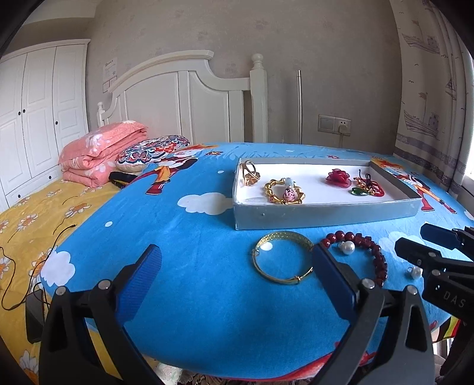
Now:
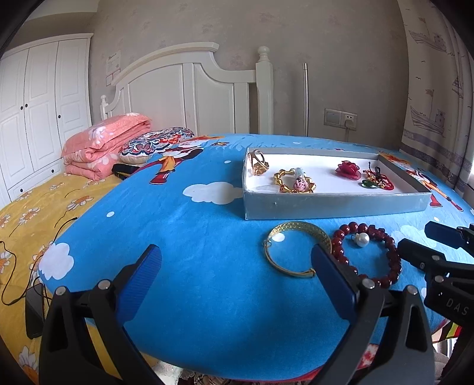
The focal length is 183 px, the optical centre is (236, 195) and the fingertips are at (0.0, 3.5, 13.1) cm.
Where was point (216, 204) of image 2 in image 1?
[208, 215]
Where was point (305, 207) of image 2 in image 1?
[293, 217]
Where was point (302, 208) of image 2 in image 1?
[290, 218]
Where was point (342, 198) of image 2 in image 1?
[329, 207]
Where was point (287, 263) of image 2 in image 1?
[274, 270]
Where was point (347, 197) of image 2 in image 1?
[334, 206]
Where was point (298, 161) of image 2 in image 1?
[288, 170]
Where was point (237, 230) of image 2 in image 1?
[228, 240]
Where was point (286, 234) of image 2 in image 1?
[274, 243]
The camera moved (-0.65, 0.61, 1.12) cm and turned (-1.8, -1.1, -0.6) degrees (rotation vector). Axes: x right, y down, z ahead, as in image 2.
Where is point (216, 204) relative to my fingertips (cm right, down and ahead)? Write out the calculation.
Same point in image 1: (208, 215)
Lens distortion: small
Without the rotation = (208, 215) rotated by (1.8, 1.1, 0.6) degrees = (211, 209)
Shift in x = 211 - 216 = -5 px, too small to triangulate
Depth ≈ 22.2 cm
Right of the camera = (x - centre x) · depth / focal length = (216 - 236) · 22.2 / 183 = -2.4 cm
Down from the camera = (y - centre y) · depth / focal length = (204 - 195) · 22.2 / 183 = 1.1 cm
Offset = (right, down, depth) - fingertips = (-2.4, 1.1, 22.2) - (0.0, 3.5, 13.1) = (-2.4, -2.4, 9.1) cm
Is that point where the fingertips would close? no
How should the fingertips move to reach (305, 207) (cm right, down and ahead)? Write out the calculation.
Same point in image 1: (293, 217)
Lens distortion: small
Without the rotation = (293, 217) rotated by (1.8, 1.1, 0.6) degrees = (296, 212)
Shift in x = 296 - 305 = -9 px, too small to triangulate
Depth ≈ 17.7 cm
Right of the camera ≈ 7.1 cm
Down from the camera ≈ 1.3 cm
Offset = (right, down, depth) - fingertips = (7.1, 1.3, 17.7) - (0.0, 3.5, 13.1) = (7.1, -2.2, 4.6) cm
Is that point where the fingertips would close? no
